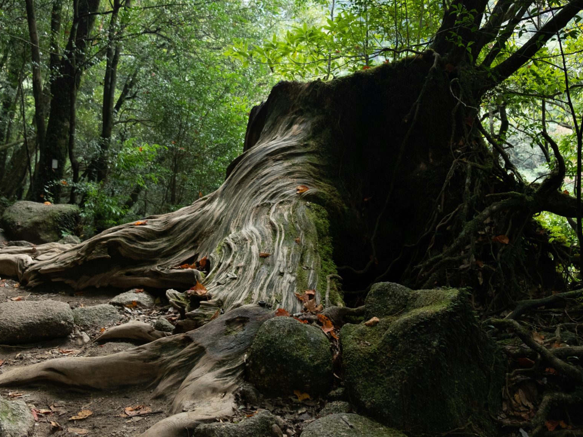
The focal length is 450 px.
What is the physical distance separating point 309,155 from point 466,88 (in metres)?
1.95

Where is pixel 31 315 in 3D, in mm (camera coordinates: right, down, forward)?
(-2295, 851, 3886)

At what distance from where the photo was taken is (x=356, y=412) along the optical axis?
2.62 meters

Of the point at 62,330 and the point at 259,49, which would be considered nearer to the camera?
the point at 62,330

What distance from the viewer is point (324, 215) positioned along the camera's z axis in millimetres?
5081

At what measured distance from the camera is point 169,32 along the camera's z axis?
1314 cm

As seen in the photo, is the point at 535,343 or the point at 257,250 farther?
the point at 257,250

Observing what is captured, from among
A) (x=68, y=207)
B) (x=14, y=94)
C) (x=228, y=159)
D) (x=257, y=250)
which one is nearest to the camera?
(x=257, y=250)

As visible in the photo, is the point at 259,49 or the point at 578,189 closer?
the point at 578,189

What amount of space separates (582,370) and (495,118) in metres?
4.87

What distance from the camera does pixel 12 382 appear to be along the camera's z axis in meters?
3.07

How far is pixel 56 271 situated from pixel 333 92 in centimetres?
415

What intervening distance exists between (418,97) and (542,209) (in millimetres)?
1827

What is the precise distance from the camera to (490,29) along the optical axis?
16.2 ft

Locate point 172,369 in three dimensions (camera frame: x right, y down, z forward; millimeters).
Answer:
(-858, 1091, 3227)

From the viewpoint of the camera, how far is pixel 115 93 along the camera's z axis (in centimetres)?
1964

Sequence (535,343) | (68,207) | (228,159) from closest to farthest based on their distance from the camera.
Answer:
(535,343) → (68,207) → (228,159)

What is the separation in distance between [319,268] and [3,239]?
661cm

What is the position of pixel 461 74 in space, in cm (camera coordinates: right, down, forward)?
(190, -162, 518)

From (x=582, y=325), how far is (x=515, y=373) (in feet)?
3.48

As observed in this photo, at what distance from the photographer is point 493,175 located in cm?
498

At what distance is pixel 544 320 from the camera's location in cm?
381

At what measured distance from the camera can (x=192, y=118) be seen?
39.3 feet
